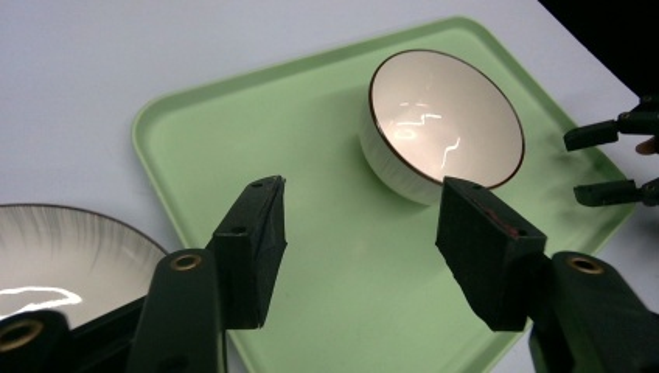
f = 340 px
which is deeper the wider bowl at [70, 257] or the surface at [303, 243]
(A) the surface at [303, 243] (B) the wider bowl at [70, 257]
A
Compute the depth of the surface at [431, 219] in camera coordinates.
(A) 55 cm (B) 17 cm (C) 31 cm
C
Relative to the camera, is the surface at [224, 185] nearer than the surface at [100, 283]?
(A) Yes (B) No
B
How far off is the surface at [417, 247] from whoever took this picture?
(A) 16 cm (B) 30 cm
B
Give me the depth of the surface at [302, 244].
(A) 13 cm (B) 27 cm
B
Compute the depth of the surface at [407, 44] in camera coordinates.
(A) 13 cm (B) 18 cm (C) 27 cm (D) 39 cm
D
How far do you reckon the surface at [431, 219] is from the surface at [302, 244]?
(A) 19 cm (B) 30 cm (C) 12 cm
C
